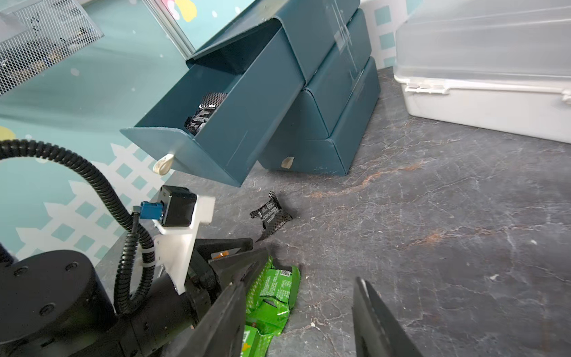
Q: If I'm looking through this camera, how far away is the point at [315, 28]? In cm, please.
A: 26
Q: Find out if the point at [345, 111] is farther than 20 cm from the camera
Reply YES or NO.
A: YES
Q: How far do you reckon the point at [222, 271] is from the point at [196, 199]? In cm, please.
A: 8
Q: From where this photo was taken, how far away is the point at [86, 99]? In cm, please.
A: 58
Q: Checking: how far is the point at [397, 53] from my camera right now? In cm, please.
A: 31
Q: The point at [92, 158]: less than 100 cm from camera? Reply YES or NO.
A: YES
